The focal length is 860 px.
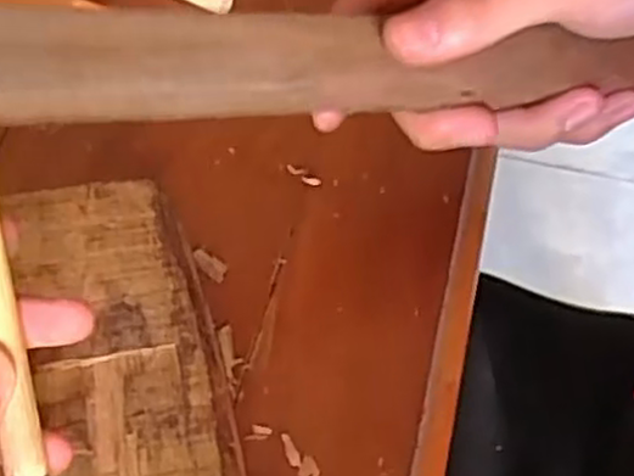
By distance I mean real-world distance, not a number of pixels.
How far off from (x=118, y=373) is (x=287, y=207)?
4.65 inches

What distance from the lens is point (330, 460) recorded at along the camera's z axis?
0.981ft

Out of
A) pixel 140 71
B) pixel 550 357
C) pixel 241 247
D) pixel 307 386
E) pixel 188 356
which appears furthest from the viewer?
pixel 550 357

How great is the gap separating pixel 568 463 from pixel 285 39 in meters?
0.235

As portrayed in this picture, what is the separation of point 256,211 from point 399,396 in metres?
0.098

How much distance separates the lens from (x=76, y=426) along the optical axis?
0.851 feet

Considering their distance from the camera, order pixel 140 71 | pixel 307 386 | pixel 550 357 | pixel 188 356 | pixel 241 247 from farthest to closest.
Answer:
pixel 550 357 → pixel 241 247 → pixel 307 386 → pixel 188 356 → pixel 140 71

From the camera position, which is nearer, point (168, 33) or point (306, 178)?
point (168, 33)

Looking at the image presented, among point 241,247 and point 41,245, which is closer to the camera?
point 41,245

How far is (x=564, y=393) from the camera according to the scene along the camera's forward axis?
41.9 centimetres

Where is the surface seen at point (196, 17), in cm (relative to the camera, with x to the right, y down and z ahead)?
(-3.5, -6.4, 25.3)

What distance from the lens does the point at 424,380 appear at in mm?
321

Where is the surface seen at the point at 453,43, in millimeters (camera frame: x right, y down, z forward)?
(41, -59, 269)

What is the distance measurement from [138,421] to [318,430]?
72 mm

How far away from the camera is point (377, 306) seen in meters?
0.335

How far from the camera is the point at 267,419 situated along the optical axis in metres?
0.306

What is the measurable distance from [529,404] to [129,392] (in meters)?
0.217

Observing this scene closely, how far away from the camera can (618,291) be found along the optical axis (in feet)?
3.895

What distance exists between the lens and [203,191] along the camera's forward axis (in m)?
0.359

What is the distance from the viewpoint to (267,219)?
35.7 cm

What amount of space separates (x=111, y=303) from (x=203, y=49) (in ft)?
0.296

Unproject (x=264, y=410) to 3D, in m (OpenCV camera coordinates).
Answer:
(-0.019, 0.062, 0.308)
